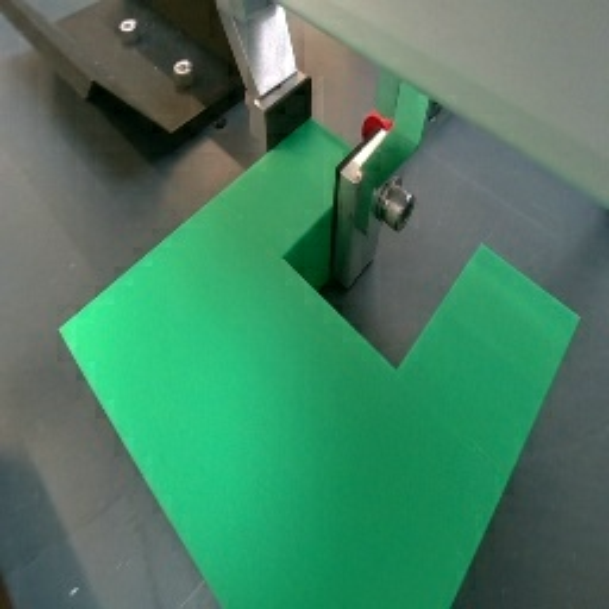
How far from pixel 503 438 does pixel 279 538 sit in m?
0.055

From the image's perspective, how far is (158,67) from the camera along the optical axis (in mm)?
197

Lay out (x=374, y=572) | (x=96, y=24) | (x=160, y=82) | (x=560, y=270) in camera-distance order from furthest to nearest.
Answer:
(x=96, y=24), (x=160, y=82), (x=560, y=270), (x=374, y=572)

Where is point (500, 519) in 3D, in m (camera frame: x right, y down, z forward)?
(0.058, 0.046, 0.105)

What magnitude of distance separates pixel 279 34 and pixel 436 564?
120 millimetres

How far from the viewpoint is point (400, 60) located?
2.65 inches

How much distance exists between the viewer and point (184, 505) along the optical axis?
80 millimetres

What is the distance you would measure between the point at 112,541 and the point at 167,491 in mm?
37

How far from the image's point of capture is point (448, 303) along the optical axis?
0.103 metres

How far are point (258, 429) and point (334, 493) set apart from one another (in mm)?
21

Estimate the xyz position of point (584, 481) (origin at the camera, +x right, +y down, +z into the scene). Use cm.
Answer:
(8.6, 4.0, 11.0)

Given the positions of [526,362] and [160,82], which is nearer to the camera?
[526,362]

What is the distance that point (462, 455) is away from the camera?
8.5 cm

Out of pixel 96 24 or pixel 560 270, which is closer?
pixel 560 270

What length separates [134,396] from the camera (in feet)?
0.299

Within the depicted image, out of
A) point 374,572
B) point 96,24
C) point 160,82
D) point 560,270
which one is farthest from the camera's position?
point 96,24

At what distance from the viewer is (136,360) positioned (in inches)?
3.76

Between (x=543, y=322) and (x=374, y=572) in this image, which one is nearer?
(x=374, y=572)

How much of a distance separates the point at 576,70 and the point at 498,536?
93mm

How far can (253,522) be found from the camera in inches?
3.09

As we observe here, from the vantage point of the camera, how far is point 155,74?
0.195 metres

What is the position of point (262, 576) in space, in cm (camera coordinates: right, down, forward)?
(-0.7, 4.1, 7.4)

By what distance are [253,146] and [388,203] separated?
0.090 meters
